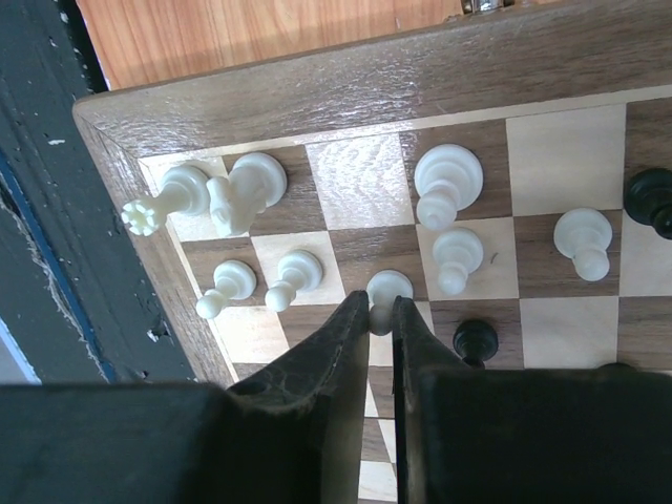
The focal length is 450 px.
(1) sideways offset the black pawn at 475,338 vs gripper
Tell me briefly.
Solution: Close to 3.2 cm to the right.
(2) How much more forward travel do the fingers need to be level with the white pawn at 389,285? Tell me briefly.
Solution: Approx. 0.8 cm.
